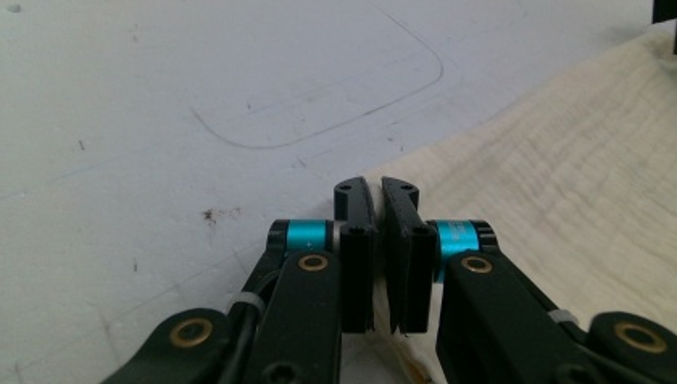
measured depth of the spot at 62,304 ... 9.8 centimetres
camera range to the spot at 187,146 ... 13.9 centimetres
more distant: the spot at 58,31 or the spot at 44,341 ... the spot at 58,31
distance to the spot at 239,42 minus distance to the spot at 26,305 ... 8.9 centimetres
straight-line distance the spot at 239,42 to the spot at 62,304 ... 14.4 centimetres
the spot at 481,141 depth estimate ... 17.0 centimetres
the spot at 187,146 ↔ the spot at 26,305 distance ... 7.1 centimetres
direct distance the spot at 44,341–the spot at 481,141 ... 17.9 centimetres
